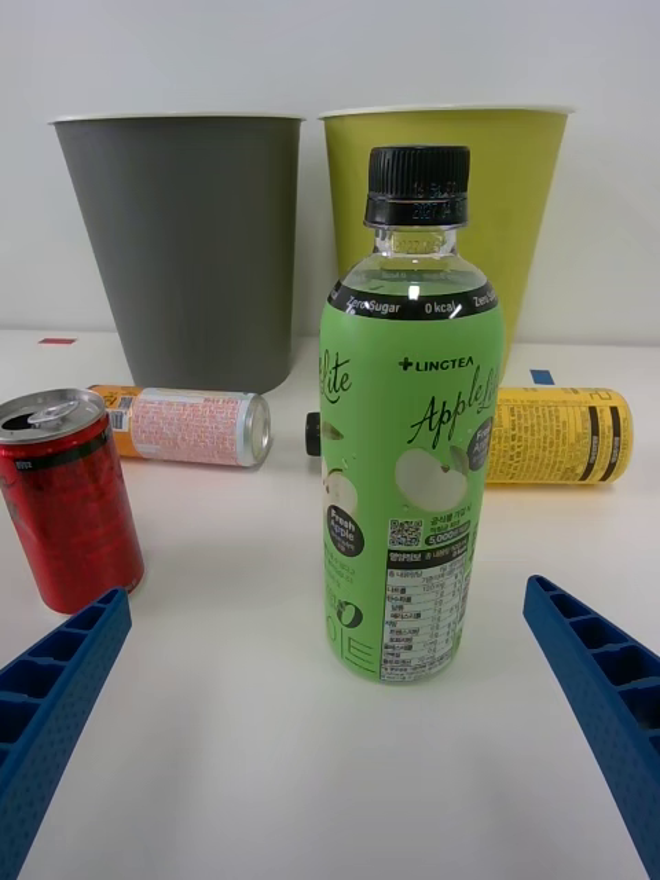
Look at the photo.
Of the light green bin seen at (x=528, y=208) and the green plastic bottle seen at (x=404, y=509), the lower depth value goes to the green plastic bottle.
